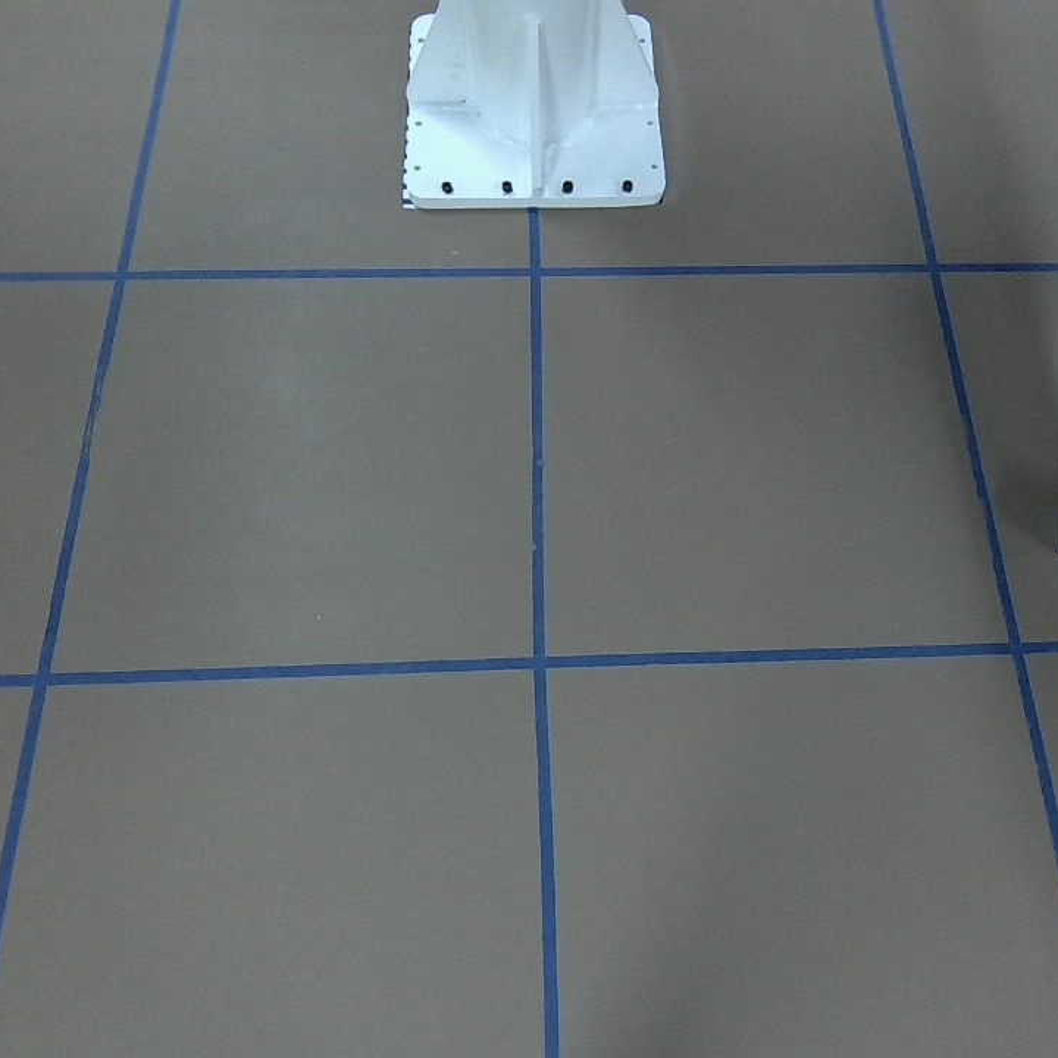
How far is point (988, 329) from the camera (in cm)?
99.5
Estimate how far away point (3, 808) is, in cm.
76.6
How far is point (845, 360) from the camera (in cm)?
96.9
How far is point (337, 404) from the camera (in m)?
0.923
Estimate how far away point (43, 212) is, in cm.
100.3
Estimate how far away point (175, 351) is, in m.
0.933
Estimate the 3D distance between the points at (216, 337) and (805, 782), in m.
0.664
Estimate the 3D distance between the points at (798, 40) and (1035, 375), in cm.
47.9
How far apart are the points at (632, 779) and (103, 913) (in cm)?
40.0
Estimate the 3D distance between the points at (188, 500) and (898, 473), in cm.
63.0
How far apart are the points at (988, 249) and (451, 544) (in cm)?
62.1
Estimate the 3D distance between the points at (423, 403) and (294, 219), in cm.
25.6
